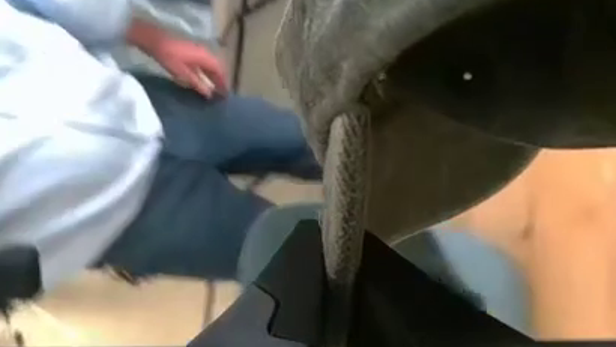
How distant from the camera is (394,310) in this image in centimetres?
6.9

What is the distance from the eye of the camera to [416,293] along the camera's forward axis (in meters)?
0.072

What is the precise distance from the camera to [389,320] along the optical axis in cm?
6.9

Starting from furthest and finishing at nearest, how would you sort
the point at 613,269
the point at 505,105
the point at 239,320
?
the point at 613,269
the point at 505,105
the point at 239,320

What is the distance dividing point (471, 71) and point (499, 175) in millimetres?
43

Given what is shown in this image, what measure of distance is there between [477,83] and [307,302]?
0.097 m

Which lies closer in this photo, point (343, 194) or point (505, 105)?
point (343, 194)

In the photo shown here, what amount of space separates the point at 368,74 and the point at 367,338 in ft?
0.141

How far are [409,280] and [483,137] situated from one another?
0.093 meters

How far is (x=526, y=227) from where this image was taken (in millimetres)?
356

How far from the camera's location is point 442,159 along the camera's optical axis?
15.5 cm

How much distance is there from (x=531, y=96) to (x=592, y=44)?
21mm

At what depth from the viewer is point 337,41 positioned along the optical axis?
0.255ft

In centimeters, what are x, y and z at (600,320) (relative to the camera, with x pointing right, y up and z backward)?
(18.3, -9.2, -31.1)

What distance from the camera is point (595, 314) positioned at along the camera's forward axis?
314 mm

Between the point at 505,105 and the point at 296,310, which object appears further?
the point at 505,105

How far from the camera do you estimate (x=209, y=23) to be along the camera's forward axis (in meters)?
2.638

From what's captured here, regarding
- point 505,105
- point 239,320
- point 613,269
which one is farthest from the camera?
point 613,269

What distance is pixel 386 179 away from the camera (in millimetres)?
145

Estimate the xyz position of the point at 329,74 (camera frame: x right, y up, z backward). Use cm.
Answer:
(0.4, 1.6, -8.0)

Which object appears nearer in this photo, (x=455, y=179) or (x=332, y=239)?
(x=332, y=239)

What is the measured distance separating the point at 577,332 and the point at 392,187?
9.74 inches

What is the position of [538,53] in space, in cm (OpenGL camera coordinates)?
(6.6, 3.4, -14.0)
